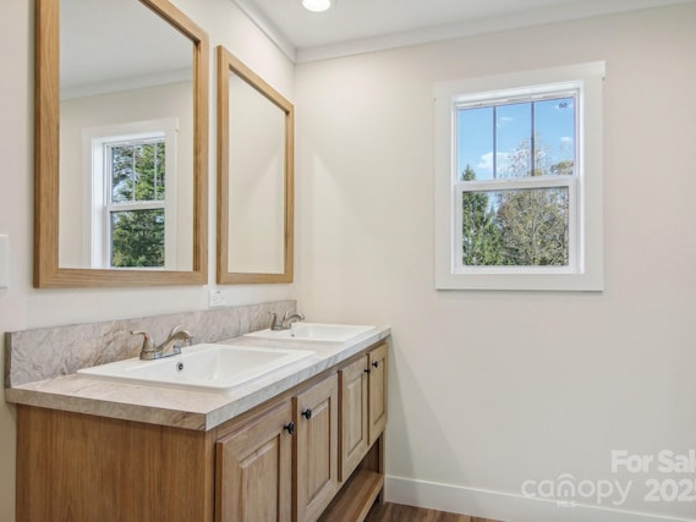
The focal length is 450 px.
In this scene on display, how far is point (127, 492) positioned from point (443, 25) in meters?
2.45

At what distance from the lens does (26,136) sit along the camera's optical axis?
118 centimetres

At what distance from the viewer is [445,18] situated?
91.0 inches

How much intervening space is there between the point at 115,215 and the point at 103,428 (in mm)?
707

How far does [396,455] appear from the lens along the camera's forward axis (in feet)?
7.92

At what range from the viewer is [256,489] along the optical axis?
1152 millimetres

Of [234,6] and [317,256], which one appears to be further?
[317,256]

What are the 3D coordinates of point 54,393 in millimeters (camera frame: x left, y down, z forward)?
(710, 319, 1076)

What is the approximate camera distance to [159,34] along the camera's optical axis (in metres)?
1.65

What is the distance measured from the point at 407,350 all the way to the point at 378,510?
0.83 meters

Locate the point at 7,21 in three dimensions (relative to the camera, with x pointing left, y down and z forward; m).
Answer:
(0.87, -0.61, 1.13)

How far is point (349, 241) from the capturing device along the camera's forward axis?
8.30 ft

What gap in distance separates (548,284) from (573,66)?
1.06 meters

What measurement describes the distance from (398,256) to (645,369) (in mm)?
1274

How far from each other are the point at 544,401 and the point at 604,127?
1348 mm

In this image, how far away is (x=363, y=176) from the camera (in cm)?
251

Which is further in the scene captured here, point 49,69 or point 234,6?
point 234,6

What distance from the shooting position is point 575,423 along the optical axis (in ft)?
7.04

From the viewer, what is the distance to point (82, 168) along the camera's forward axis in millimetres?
1327

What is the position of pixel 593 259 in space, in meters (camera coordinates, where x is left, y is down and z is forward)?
(-1.17, -0.01, 2.12)

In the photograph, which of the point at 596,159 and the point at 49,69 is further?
the point at 596,159
